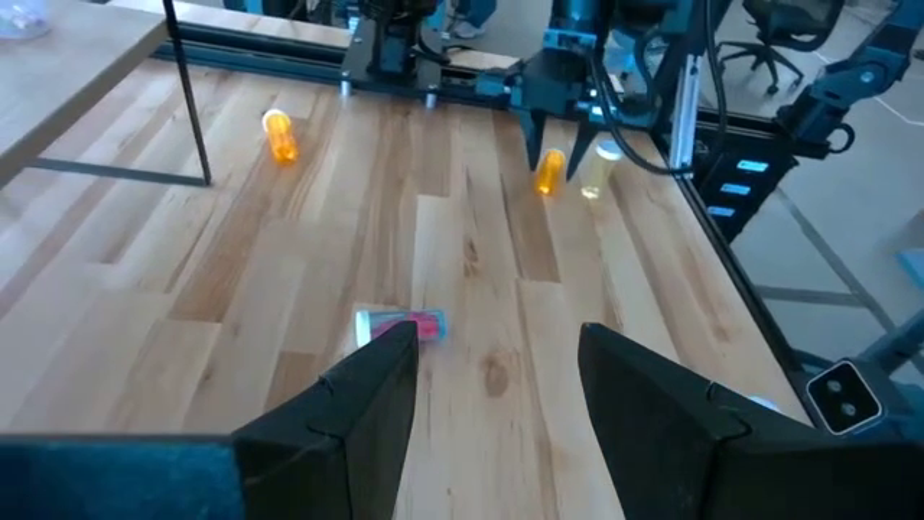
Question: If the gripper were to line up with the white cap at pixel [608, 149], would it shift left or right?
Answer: right

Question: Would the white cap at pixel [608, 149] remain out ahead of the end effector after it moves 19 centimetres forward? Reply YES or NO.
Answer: YES

